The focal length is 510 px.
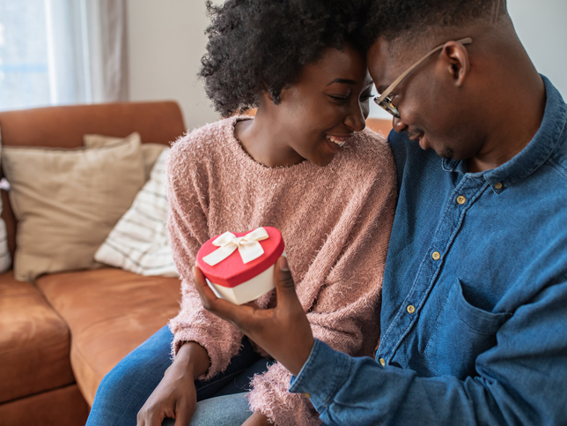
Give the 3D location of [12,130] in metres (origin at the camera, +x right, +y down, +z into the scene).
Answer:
(-1.17, -0.35, 2.20)

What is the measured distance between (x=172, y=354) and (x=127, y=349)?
0.46 m

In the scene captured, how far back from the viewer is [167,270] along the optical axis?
2.04 metres

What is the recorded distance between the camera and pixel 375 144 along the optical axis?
3.77 ft

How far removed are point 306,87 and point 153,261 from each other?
130cm

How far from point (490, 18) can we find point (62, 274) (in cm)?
187

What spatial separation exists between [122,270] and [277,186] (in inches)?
47.8

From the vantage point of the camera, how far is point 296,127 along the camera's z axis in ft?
3.41

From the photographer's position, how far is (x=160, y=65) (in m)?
3.18

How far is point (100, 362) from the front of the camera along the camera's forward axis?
4.99ft

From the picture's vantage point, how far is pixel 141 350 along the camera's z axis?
3.92ft

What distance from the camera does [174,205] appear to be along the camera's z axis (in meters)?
1.22

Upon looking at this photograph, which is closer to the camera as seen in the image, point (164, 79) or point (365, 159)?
point (365, 159)

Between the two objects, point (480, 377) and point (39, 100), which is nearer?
point (480, 377)

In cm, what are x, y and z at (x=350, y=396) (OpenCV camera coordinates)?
(11, 29, 82)

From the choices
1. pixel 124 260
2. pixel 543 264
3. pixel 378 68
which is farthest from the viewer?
pixel 124 260

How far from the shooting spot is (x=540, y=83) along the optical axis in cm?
87

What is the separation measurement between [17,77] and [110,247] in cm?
126

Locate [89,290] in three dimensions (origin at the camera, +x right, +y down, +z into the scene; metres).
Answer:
(-0.73, 0.29, 1.93)

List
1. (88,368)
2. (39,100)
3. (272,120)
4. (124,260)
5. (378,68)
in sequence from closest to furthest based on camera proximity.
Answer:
1. (378,68)
2. (272,120)
3. (88,368)
4. (124,260)
5. (39,100)

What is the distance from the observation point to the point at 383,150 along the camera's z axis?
115cm

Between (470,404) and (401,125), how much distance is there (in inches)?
19.2
